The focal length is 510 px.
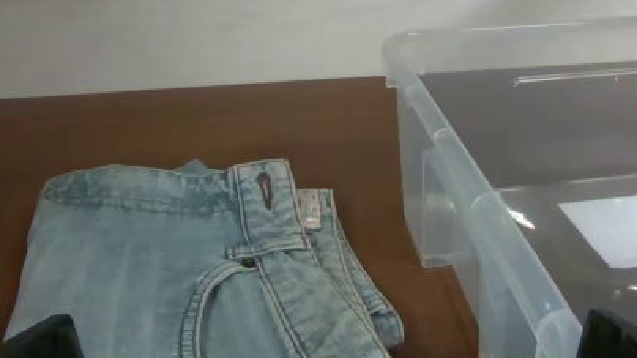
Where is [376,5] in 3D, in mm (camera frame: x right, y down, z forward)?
(66, -198, 574)

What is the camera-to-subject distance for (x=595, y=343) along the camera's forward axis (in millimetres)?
90

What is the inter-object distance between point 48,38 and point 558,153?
0.544 m

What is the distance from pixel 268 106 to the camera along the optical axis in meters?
0.567

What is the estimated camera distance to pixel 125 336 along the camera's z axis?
266 mm

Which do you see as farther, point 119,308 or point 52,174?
point 52,174

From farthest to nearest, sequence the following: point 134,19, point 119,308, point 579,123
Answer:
point 134,19 → point 579,123 → point 119,308

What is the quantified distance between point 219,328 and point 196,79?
39.9cm

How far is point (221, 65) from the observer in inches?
23.82

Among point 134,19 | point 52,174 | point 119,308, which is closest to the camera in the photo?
point 119,308

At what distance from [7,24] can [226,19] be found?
240 millimetres

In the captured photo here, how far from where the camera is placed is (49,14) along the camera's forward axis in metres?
0.562

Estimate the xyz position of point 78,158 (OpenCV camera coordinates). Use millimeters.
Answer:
(-228, -20, 492)

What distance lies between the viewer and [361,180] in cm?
44.3

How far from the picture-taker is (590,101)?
0.372 m

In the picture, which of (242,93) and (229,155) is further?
(242,93)

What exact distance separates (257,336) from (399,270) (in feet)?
0.395

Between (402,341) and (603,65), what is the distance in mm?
242

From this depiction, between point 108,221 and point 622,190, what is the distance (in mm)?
383

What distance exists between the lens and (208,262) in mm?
318

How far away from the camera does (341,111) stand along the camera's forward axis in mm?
553

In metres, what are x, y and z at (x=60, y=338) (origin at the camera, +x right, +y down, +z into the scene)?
(-0.045, 0.028, 0.091)

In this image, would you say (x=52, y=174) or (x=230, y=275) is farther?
(x=52, y=174)
